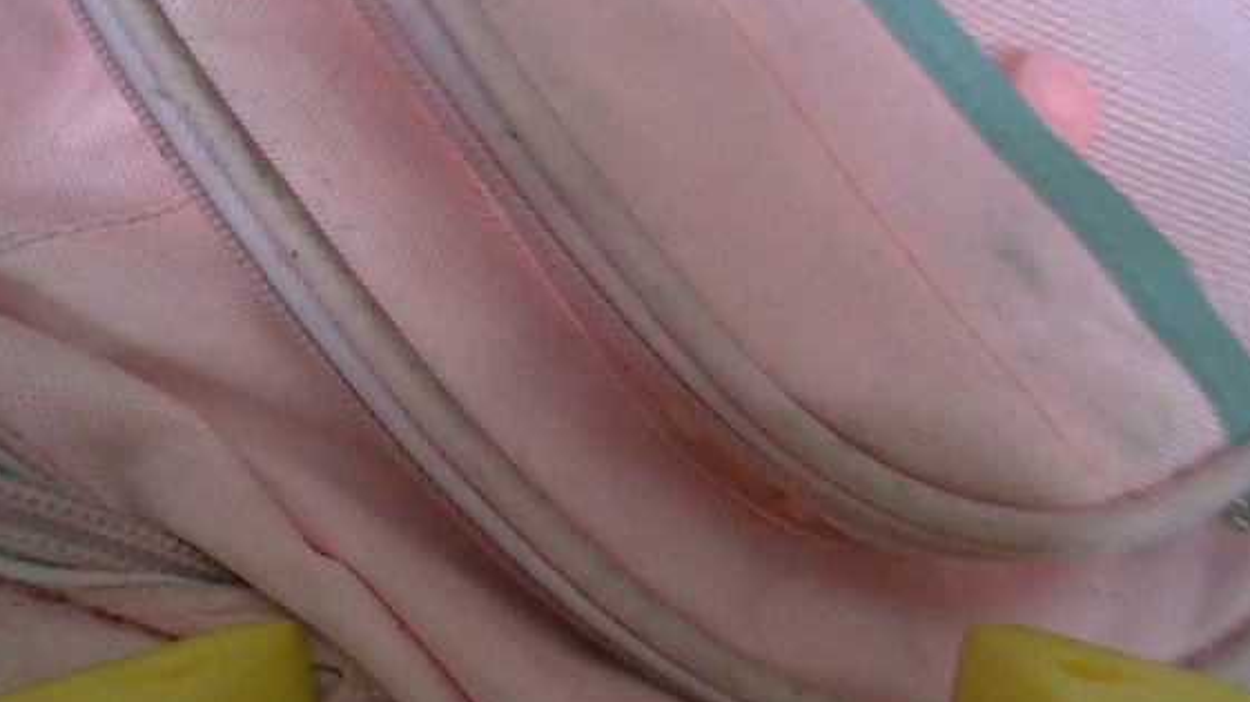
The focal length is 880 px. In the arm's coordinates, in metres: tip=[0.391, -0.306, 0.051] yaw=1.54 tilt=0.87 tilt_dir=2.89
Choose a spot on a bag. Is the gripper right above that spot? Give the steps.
Bag: pixel (740, 248)
Spot straight below the gripper: (625, 665)
Error right in the image ~ 0.006 m
Error up in the image ~ 0.040 m
Image right, in the arm's axes = (cos(yaw), sin(yaw)) = (cos(1.54), sin(1.54)) = (0.031, 1.000)
Image up, in the arm's axes = (-sin(yaw), cos(yaw)) = (-1.000, 0.031)
Move = error right * image right + error up * image up = 0.006 * (0.031, 1.000) + 0.040 * (-1.000, 0.031) = (-0.040, 0.007) m
Goal = tip + move = (0.391, -0.306) + (-0.040, 0.007) = (0.351, -0.299) m
Distance to move = sqrt((-0.040)**2 + 0.007**2) = 0.041 m
Lined up (within 0.02 m)? 0.041 >= 0.02, so no
